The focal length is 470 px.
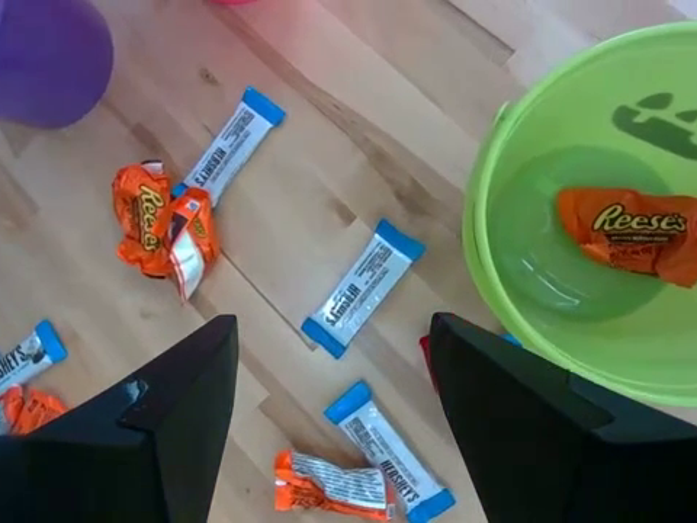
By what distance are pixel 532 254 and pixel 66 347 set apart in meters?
0.348

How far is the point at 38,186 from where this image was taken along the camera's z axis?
0.360 metres

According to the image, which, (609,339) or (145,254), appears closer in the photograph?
(609,339)

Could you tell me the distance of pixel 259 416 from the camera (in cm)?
33.1

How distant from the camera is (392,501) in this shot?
30.2 cm

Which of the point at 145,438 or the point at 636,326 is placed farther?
the point at 636,326

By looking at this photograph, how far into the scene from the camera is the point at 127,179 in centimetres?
32.1

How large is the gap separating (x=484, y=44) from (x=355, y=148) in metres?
0.105

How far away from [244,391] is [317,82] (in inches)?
8.84

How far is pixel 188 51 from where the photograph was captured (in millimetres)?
343

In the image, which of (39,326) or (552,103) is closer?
(552,103)

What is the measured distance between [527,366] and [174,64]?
0.350 m

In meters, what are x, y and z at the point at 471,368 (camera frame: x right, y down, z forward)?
(0.022, 0.020, 0.090)

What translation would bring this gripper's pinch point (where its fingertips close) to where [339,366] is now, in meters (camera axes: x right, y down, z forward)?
(-0.006, 0.054, 0.213)

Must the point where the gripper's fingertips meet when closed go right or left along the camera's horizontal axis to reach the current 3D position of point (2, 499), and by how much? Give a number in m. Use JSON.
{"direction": "left", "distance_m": 0.024}

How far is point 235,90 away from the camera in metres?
0.337

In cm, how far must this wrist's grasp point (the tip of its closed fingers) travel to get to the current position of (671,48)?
18.8

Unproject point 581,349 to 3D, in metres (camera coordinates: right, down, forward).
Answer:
(0.117, 0.044, 0.250)

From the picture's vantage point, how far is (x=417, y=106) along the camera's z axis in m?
0.318

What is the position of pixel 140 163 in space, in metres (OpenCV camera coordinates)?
(-0.155, -0.073, 0.335)

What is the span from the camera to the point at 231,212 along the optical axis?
336mm

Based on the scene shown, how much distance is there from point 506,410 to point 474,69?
0.927 feet

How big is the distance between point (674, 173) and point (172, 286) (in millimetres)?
327

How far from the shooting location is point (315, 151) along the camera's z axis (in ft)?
1.075

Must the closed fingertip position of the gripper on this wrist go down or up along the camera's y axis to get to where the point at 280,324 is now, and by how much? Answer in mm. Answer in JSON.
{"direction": "down", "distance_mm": 26}

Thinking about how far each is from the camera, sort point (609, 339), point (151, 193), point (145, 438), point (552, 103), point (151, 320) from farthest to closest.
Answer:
1. point (151, 320)
2. point (151, 193)
3. point (609, 339)
4. point (552, 103)
5. point (145, 438)

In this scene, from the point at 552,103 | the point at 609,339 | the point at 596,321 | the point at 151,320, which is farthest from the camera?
the point at 151,320
